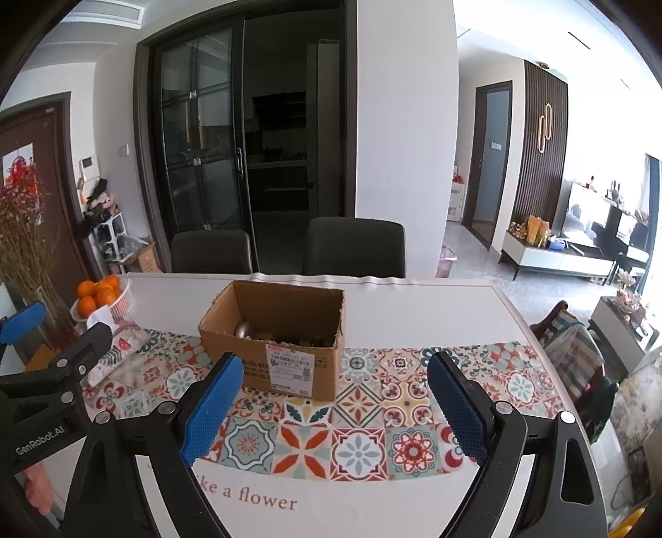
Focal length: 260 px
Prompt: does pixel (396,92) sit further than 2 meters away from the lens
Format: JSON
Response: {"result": false}

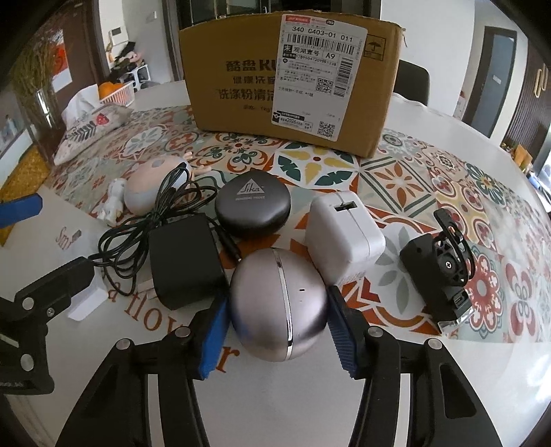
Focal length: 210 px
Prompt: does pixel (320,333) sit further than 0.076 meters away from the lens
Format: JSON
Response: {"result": true}

